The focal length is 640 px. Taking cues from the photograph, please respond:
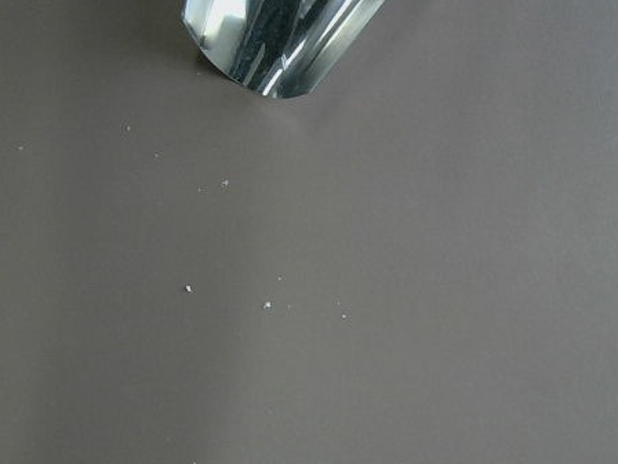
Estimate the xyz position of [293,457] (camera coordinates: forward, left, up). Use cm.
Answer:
(32.4, 0.7, -11.1)

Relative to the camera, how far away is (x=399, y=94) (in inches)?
11.90

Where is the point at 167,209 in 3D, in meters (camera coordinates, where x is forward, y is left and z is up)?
(0.317, 0.069, 0.011)

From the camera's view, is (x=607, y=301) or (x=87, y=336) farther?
(x=87, y=336)

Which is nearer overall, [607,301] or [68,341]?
[607,301]

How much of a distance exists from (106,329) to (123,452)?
2.44 inches

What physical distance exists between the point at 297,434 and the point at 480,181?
0.153 meters

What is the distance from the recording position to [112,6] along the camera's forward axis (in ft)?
1.016

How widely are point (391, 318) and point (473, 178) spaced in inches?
3.11

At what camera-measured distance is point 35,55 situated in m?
0.315

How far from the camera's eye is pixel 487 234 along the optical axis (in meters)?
0.305

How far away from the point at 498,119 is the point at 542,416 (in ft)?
0.481

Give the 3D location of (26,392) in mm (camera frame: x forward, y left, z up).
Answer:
(331, 139, -79)

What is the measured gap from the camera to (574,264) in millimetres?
303

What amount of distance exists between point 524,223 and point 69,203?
0.729 feet

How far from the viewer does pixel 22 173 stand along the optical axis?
0.321 meters

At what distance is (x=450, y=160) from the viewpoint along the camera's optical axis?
30.3cm

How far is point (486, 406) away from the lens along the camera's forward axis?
0.313 m

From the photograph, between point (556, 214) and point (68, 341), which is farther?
point (68, 341)

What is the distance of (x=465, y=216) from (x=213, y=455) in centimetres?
17.1

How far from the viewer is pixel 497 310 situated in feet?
1.012
